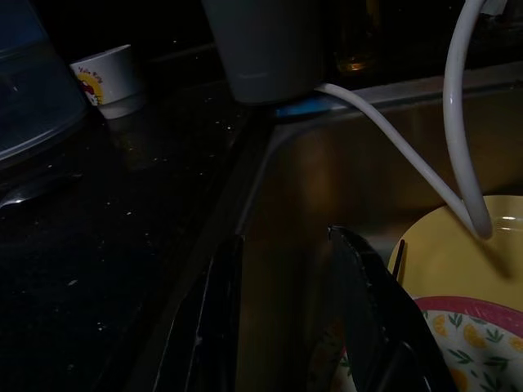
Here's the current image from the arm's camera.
the yellow plate near (445, 261) vs the small white cup near (108, 75) farther: the small white cup
the small white cup near (108, 75) span across: 7.8 cm
